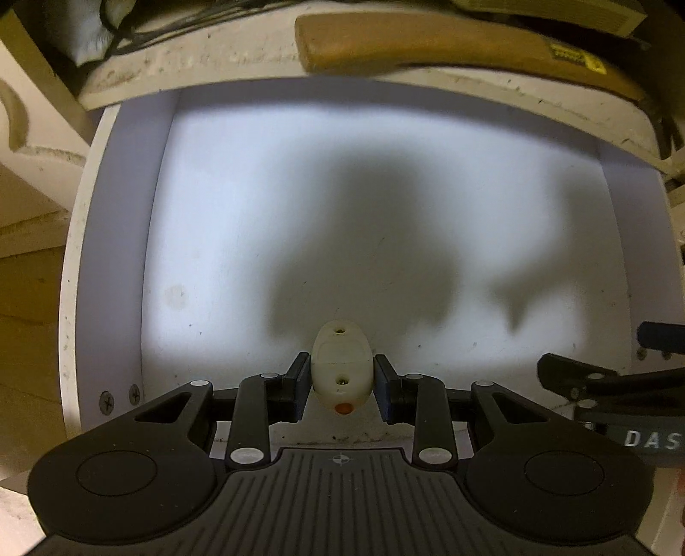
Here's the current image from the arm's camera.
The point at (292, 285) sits 7.3 inches from the camera.
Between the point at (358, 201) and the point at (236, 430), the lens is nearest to the point at (236, 430).
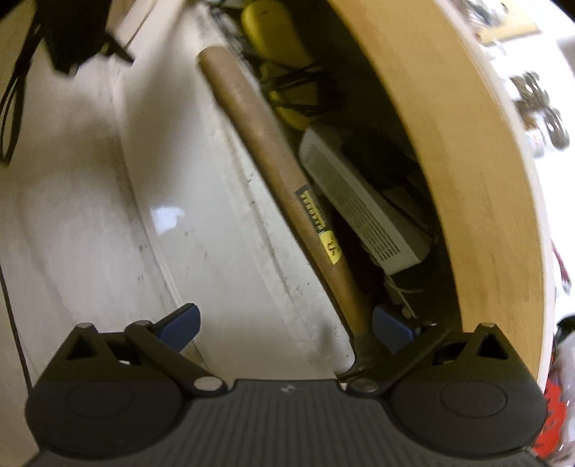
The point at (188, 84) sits 6.8 inches from the camera.
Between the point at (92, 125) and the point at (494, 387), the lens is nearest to the point at (494, 387).
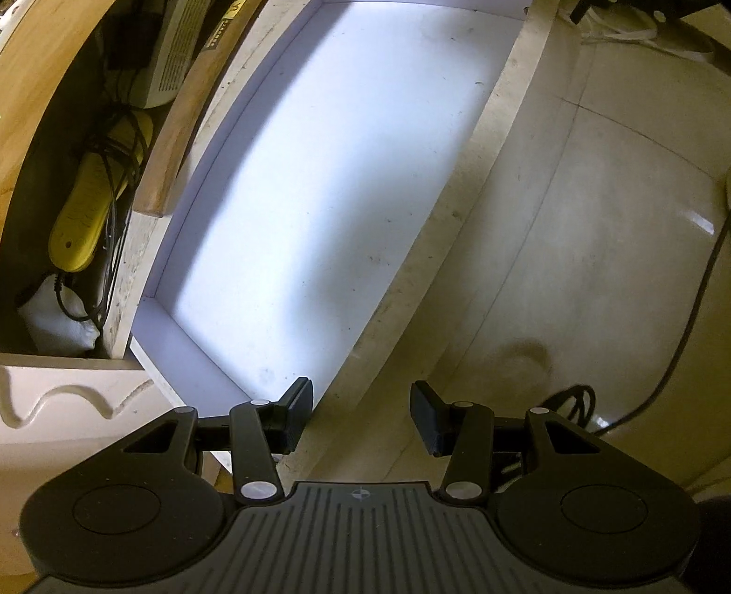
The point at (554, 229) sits 11.1 inches from the camera.
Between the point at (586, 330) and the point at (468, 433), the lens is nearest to the point at (468, 433).
